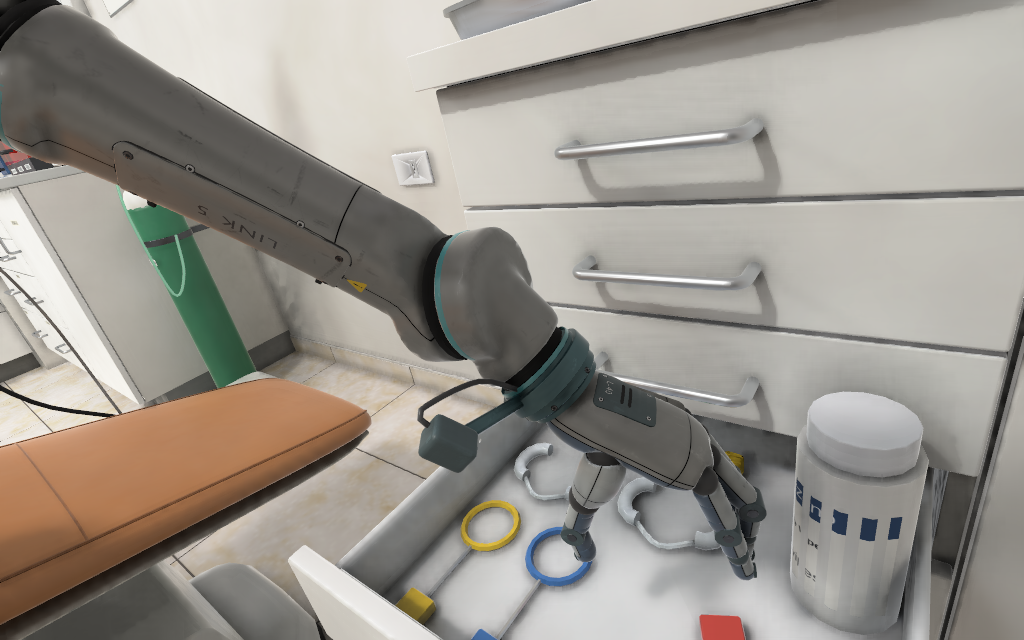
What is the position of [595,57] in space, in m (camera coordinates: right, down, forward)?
(0.063, -0.199, 0.383)

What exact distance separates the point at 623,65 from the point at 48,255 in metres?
1.869

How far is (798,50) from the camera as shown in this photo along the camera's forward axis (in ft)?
1.013

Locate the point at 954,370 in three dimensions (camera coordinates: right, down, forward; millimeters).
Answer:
(294, 34, 335)

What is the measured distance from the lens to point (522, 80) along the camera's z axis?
0.427 metres

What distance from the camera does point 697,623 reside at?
1.283 ft

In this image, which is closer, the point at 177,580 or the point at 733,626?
the point at 733,626

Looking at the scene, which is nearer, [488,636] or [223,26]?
[488,636]

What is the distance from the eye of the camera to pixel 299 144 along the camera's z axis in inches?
59.22

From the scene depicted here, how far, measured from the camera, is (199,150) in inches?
9.03

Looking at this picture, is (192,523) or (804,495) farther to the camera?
(192,523)

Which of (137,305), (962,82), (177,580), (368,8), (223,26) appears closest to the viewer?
(962,82)

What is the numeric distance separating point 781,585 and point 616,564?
13.1 centimetres

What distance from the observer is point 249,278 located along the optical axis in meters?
1.978

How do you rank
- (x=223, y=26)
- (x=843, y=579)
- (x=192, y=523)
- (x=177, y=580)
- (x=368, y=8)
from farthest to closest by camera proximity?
1. (x=223, y=26)
2. (x=368, y=8)
3. (x=177, y=580)
4. (x=192, y=523)
5. (x=843, y=579)

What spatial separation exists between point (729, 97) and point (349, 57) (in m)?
1.145

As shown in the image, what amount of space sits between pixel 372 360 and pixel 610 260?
1.490 m

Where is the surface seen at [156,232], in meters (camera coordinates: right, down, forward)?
(-1.110, -0.273, 1.575)

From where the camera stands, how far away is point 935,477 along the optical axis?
465mm

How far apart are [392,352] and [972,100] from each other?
1605mm

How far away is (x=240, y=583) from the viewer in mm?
990

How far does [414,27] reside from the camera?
107.5 centimetres

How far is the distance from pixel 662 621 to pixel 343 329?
1.643 meters
